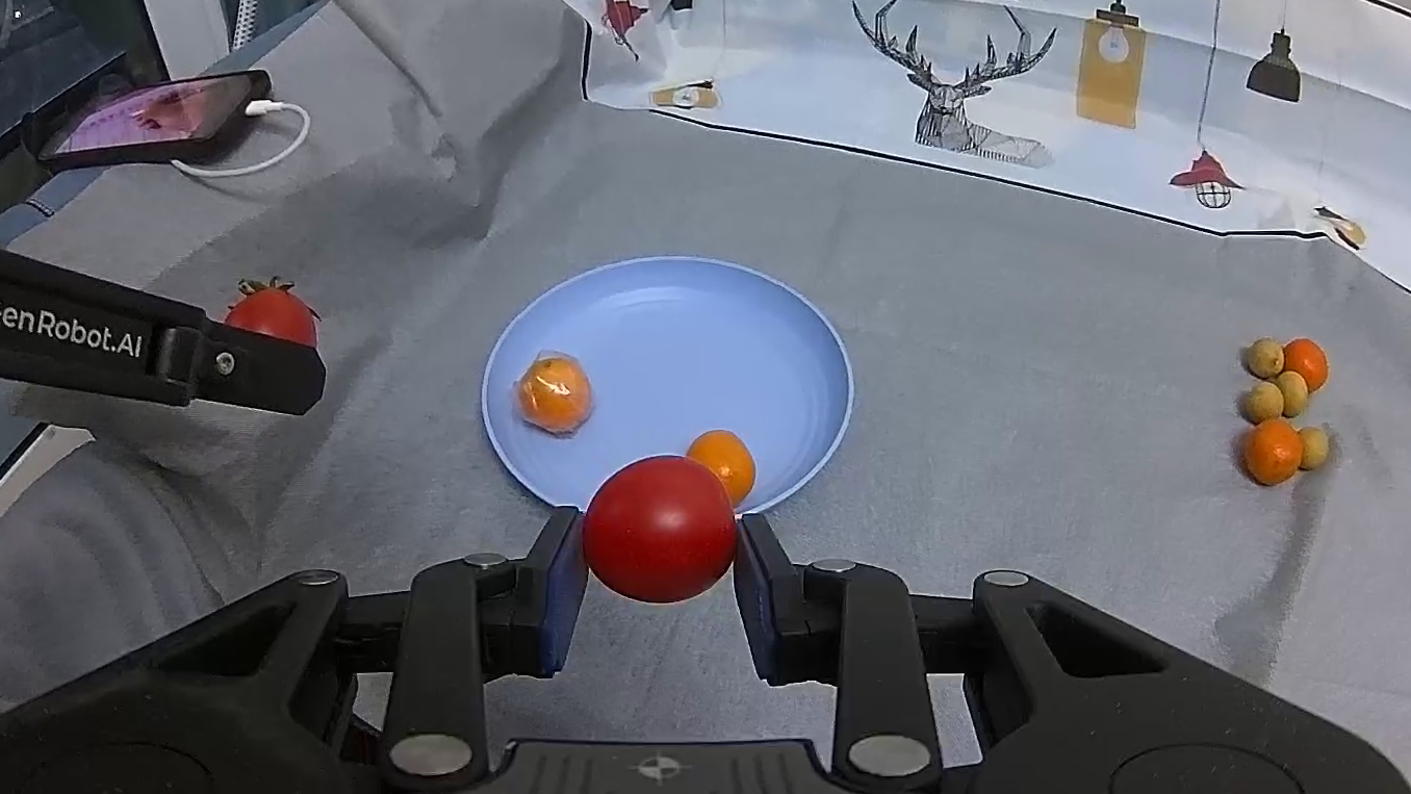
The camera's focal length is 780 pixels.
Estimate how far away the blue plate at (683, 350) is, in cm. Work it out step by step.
Real size ≈ 19.6 cm
Edge pixels: (484, 378), (853, 387)
Apparent size = sqrt((853 - 484)^2 + (387 - 378)^2) = 369 px
Distance = focal length * real size / apparent size = 780 * 19.6 / 369 = 41.4 cm
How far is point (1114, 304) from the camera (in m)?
0.46
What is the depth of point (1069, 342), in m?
0.44
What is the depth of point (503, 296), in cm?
50.2
